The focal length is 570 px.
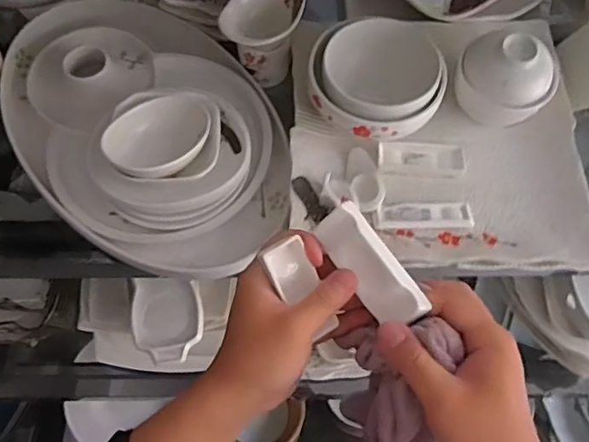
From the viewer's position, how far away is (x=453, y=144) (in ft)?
2.152

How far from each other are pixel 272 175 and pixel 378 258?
309 mm

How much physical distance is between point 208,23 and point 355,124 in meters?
0.263

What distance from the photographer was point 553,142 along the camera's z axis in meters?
0.664

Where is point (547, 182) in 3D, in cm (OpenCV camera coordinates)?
(28.6, -4.4, 64.8)

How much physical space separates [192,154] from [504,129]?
14.44 inches

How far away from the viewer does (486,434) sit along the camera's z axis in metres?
0.350

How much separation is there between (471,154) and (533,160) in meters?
0.069

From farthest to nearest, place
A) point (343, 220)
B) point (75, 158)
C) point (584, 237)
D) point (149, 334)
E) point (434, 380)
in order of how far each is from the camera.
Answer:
1. point (149, 334)
2. point (75, 158)
3. point (584, 237)
4. point (343, 220)
5. point (434, 380)

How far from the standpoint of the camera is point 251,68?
0.718 meters

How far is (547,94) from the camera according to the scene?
25.03 inches

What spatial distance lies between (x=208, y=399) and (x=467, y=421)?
167 millimetres

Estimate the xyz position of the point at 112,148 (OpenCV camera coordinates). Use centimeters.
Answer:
(-18.6, -7.4, 58.1)

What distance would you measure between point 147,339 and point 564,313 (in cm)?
59.9

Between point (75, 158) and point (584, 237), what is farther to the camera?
point (75, 158)

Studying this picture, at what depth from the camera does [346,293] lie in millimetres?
401

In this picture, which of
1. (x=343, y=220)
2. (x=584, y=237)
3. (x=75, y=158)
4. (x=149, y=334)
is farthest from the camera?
(x=149, y=334)

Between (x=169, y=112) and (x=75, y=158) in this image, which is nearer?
(x=169, y=112)

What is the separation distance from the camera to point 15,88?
722 mm

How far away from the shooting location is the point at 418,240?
60.7 cm

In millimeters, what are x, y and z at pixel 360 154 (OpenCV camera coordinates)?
(76, -75, 649)

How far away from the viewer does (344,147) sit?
66.1 cm

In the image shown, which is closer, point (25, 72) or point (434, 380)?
point (434, 380)
